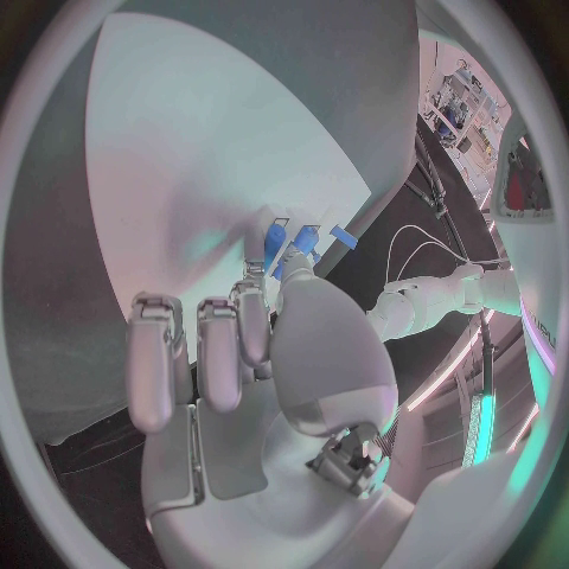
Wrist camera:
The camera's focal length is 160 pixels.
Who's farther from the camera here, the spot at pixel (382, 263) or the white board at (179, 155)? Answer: spot at pixel (382, 263)
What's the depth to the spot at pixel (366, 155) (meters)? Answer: 0.160
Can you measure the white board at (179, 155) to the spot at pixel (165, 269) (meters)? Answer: 0.064
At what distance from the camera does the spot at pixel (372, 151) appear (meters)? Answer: 0.159
